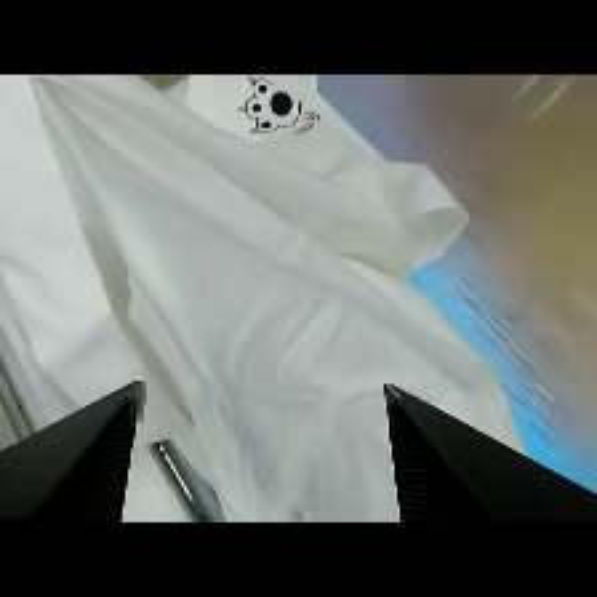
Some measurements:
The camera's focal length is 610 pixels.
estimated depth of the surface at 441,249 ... 41.2 cm
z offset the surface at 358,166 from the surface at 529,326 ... 8.0 cm
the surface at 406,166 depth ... 43.9 cm
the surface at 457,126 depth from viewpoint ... 43.8 cm
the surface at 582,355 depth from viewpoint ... 35.8 cm
